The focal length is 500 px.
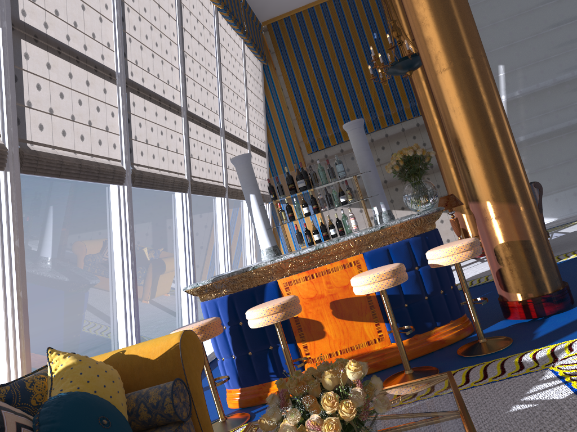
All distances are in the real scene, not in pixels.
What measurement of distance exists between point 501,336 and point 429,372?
720 millimetres

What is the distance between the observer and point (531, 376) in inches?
111

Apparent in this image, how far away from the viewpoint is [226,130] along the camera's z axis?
8042 millimetres

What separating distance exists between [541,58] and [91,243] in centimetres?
2108

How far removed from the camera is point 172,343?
9.05 feet

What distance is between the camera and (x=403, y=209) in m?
10.3

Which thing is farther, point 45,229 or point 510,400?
point 45,229

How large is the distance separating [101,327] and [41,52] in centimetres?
2219

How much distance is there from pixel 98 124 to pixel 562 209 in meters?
8.60

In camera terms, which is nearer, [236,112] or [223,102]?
[223,102]

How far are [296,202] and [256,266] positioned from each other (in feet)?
4.69

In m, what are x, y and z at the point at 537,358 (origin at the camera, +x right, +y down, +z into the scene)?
(1.46, 0.84, 3.07)

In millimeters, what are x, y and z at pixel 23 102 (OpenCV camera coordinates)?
(-1926, -832, 3497)

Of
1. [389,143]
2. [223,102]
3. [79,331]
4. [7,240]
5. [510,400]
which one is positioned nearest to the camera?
[510,400]

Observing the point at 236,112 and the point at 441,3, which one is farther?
the point at 236,112

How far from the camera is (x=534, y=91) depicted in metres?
9.67

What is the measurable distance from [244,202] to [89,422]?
13676 mm

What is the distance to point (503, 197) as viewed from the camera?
393 cm

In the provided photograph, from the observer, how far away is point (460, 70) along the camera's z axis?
3977 mm

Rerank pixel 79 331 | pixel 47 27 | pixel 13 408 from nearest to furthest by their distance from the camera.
pixel 13 408, pixel 47 27, pixel 79 331

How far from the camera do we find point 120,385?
2487 mm

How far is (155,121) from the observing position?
18.1ft

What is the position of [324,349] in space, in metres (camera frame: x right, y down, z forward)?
(0.20, 1.00, 3.88)
